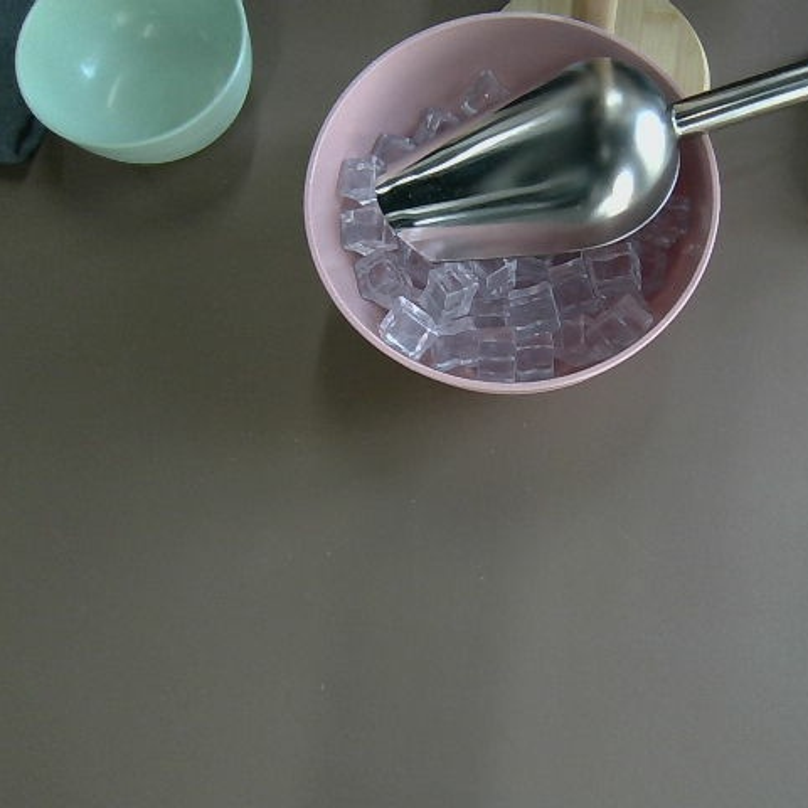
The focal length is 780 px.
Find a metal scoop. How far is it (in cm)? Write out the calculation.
Pixel: (568, 169)
Edge pixels: (593, 59), (669, 195)
Apparent size = sqrt((669 - 593)^2 + (195 - 59)^2) = 156 px
True size ≈ 7.2 cm
Distance from the camera = focal length * true size / apparent size = 780 * 7.2 / 156 = 36.0 cm
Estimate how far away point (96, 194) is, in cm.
48.4
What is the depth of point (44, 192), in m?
0.485
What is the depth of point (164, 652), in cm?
41.9
